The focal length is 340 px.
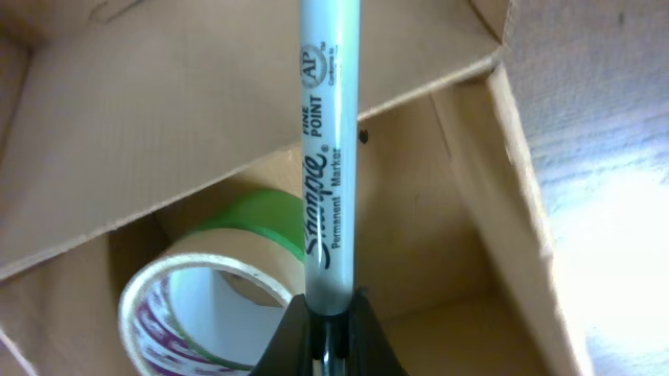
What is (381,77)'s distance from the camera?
0.09 meters

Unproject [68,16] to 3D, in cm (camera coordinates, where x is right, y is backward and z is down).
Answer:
(-14.2, -18.1, -9.2)

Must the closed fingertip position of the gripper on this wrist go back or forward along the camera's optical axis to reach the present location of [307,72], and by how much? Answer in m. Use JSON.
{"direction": "back", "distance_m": 0.031}

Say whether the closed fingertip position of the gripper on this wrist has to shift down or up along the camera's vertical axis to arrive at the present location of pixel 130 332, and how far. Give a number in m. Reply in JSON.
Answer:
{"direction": "down", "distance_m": 0.031}

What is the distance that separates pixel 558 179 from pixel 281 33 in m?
0.16

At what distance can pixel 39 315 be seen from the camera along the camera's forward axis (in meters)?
0.13

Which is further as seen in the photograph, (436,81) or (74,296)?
(74,296)

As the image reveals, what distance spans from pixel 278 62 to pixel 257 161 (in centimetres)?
3.8

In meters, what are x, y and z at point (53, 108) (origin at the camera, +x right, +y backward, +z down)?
(-0.124, -0.150, -0.035)

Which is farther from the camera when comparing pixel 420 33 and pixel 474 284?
pixel 474 284

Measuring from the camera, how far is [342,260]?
7.7cm

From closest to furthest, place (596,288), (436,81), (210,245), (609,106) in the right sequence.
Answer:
(436,81) < (210,245) < (609,106) < (596,288)

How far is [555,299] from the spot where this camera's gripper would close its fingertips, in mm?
65

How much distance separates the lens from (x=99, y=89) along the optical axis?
145 millimetres

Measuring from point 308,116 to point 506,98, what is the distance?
2.02 inches

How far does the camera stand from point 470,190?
0.606 feet

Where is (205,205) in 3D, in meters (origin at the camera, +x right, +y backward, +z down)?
(-0.079, -0.211, 0.011)

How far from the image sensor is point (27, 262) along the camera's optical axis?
0.12 metres

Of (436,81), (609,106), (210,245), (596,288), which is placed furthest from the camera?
(596,288)

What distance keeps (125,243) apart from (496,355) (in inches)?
7.98

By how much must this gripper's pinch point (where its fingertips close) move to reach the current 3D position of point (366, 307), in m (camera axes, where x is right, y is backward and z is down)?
(0.009, 0.011, -0.005)

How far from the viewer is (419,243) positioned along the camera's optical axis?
0.20 m

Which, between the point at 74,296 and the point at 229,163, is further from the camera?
the point at 74,296

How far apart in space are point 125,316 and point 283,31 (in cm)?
13.7

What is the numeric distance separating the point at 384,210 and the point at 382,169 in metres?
0.03

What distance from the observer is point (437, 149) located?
0.19 meters

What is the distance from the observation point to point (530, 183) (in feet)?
0.29
